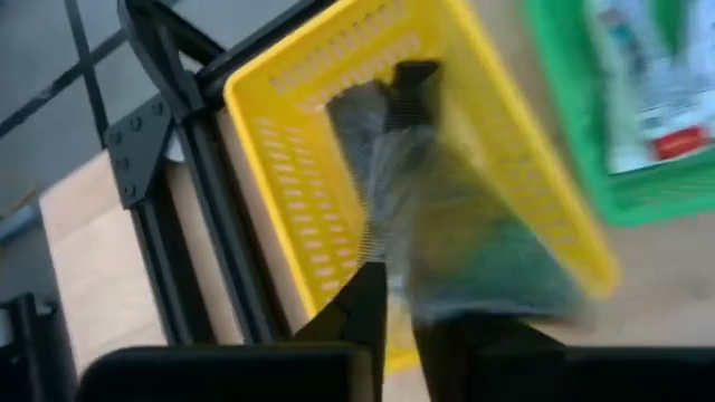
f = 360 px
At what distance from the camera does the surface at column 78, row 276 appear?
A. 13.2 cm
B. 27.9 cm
B
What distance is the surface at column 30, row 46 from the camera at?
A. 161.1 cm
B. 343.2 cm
A
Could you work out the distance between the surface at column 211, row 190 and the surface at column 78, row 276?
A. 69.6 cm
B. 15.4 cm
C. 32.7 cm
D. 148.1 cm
B
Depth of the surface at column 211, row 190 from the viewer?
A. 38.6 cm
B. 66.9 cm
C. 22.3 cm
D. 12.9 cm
C
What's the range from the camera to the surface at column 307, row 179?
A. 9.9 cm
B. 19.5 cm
B
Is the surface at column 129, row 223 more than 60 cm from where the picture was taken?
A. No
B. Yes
A
